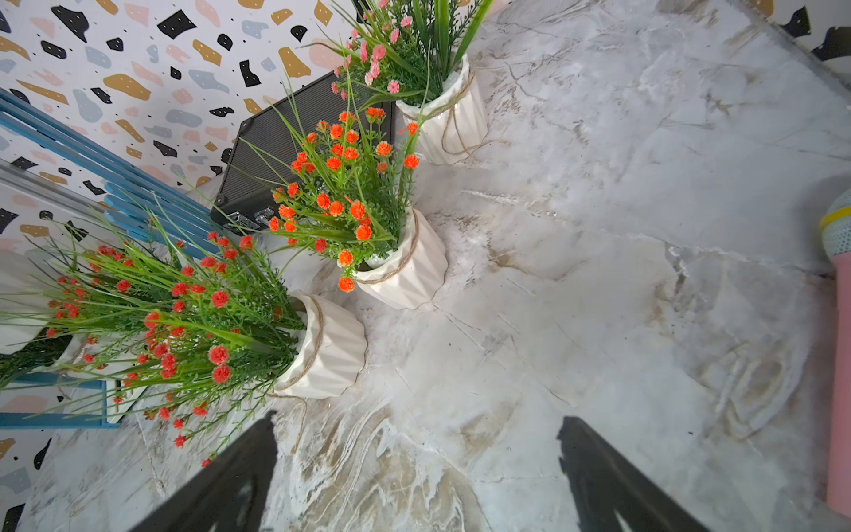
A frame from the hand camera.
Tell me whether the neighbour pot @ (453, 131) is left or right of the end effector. right
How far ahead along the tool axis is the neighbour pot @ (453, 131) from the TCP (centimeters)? 29.2 cm
